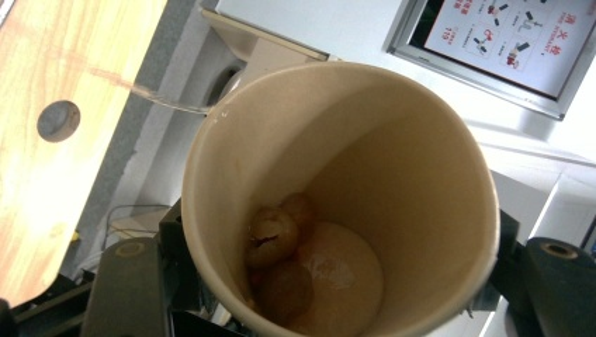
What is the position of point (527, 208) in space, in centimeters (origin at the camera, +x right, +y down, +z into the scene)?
(130.9, 22.9, 171.8)

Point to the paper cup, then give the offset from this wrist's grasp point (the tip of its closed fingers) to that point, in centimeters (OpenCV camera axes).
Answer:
(422, 174), offset (3.0, -0.5, -1.9)

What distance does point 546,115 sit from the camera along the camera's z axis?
1.301 meters

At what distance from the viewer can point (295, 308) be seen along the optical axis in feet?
0.355

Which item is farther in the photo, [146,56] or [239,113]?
[146,56]

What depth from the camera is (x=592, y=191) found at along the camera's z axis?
1734 mm

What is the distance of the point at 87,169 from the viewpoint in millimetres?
403

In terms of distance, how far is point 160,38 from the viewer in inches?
50.77

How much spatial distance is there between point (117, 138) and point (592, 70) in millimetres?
2029

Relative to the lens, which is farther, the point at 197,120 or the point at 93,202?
the point at 197,120

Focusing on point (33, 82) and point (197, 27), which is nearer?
point (33, 82)

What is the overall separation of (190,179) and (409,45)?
1477mm

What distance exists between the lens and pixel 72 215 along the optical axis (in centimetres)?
41.3

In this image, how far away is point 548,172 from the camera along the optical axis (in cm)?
160.6

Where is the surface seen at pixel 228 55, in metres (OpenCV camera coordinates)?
(-0.425, -0.699, 1.888)

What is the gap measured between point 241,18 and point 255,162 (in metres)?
1.544

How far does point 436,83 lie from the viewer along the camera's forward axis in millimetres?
1343

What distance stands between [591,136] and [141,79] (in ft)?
6.274
